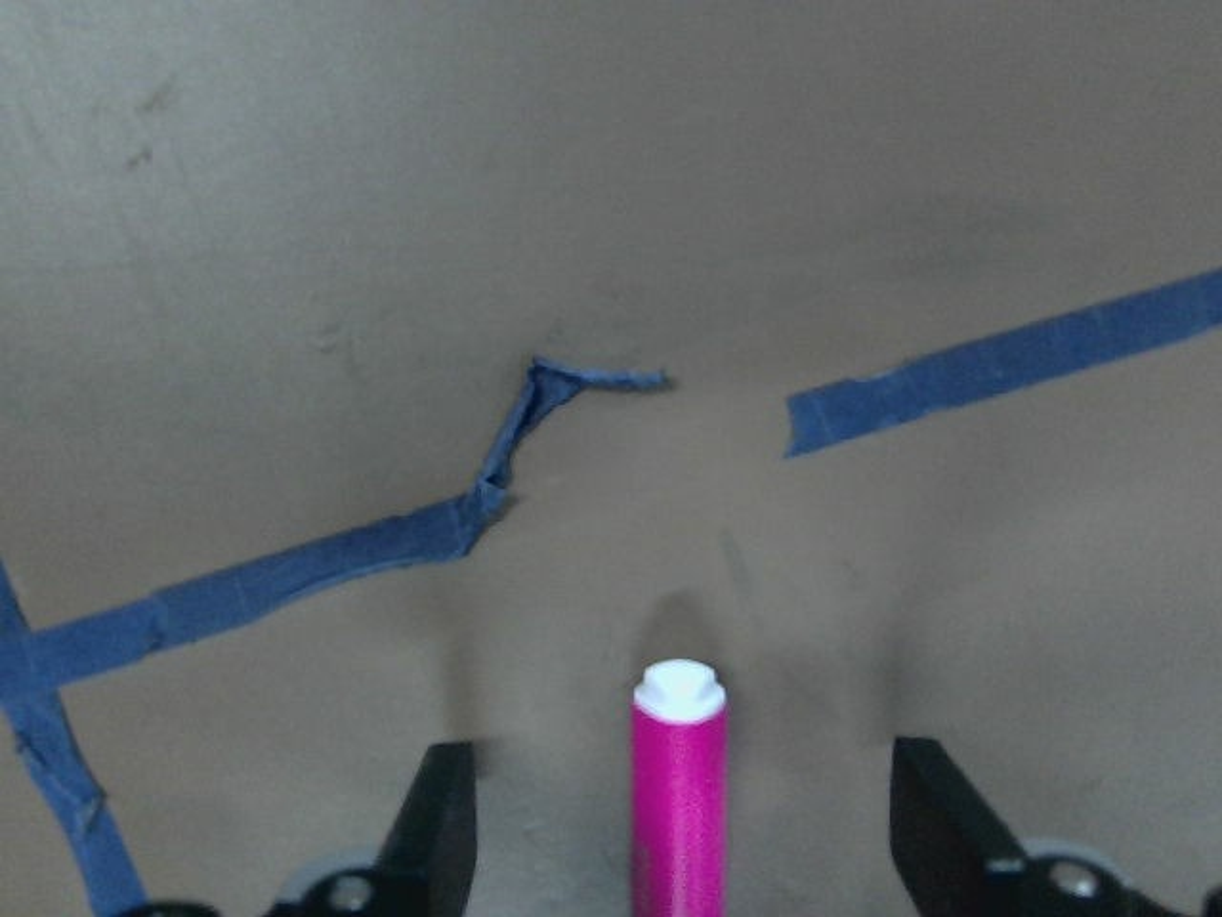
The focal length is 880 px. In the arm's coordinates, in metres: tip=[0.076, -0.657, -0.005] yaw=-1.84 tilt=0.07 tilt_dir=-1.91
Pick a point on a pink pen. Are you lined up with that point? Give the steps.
Pink pen: pixel (678, 801)
Where the gripper would land: (681, 784)
Gap right in the picture ~ -0.002 m
Gap up in the picture ~ 0.005 m
Picture right, in the arm's axes = (cos(yaw), sin(yaw)) = (cos(-1.84), sin(-1.84)) = (-0.266, -0.964)
Picture up, in the arm's axes = (-sin(yaw), cos(yaw)) = (0.964, -0.266)
Move = gap right * picture right + gap up * picture up = -0.002 * (-0.266, -0.964) + 0.005 * (0.964, -0.266) = (0.005, 0.001) m
New position = tip + move = (0.076, -0.657) + (0.005, 0.001) = (0.081, -0.656) m
Distance to move = sqrt(0.005**2 + 0.001**2) = 0.005 m
Lined up (within 0.02 m)? 0.005 < 0.02, so yes
